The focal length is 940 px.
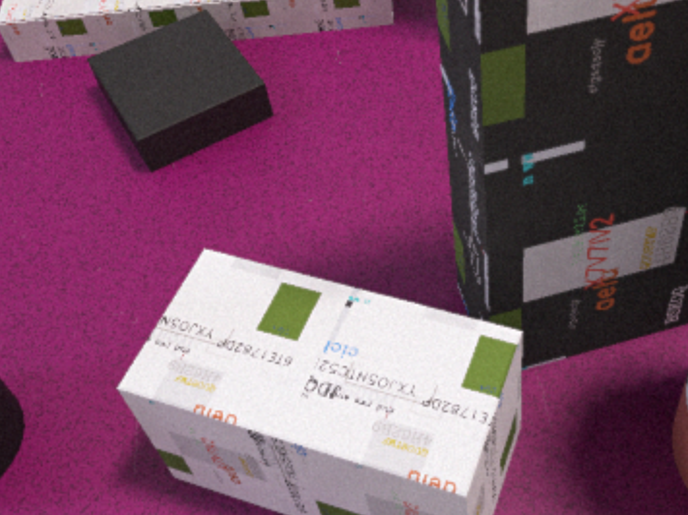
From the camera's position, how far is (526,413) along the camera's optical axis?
38.8 centimetres

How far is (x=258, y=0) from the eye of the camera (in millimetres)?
535

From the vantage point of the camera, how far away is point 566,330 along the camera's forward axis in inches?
15.02

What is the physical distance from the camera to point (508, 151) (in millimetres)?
290

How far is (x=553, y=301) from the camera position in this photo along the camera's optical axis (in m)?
0.36

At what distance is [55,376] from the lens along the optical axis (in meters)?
0.43

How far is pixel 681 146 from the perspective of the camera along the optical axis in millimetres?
305

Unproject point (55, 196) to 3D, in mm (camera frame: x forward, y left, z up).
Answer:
(499, 146, 32)

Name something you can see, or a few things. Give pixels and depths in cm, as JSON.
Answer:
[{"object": "box", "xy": [181, 90], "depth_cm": 49.8}]

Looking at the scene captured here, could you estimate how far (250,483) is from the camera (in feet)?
1.19
